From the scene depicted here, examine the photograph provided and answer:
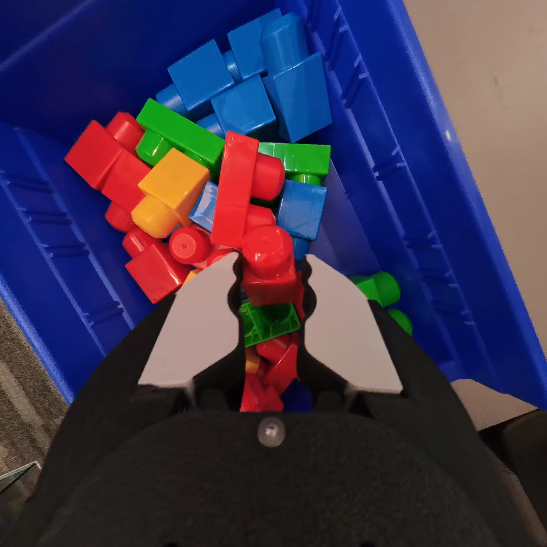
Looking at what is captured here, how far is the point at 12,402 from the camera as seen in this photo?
1.158 m

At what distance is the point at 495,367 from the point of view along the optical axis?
0.124 meters

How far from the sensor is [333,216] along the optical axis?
0.634ft

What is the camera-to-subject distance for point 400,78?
0.097m

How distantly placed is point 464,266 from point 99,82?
242 millimetres

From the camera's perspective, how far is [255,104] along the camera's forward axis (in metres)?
0.156

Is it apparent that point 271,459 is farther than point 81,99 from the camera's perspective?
No

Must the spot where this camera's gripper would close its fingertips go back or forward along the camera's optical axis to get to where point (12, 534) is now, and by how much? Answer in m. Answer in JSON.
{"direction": "back", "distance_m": 0.105}

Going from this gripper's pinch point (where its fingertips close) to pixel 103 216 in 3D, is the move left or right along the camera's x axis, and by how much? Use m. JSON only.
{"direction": "left", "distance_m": 0.136}

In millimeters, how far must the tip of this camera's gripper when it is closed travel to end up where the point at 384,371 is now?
92

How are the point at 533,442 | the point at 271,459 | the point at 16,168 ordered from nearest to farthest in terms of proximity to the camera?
the point at 271,459 → the point at 16,168 → the point at 533,442

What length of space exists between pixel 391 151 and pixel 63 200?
0.694ft

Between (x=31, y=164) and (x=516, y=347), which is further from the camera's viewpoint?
(x=31, y=164)

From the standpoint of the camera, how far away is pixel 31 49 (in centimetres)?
12.1

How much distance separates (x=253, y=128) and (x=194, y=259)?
0.101 m

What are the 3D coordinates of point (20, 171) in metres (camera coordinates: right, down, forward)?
(-0.157, -0.064, 0.142)

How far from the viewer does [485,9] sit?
0.553 ft

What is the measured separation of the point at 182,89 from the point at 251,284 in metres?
0.144

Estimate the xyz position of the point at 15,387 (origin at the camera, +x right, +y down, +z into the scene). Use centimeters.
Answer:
(-128.7, 56.7, 114.4)

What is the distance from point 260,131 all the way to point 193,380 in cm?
16.5

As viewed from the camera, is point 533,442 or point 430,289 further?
point 533,442

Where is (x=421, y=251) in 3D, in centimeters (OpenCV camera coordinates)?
(8.8, -1.3, 13.6)

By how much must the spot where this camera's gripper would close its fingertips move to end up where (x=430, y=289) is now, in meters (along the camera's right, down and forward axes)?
(0.100, 0.020, 0.002)

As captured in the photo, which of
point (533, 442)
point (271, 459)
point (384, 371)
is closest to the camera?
point (271, 459)

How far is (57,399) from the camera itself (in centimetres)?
113.5

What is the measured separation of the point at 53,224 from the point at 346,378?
0.627 ft

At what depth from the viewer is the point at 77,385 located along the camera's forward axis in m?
0.123
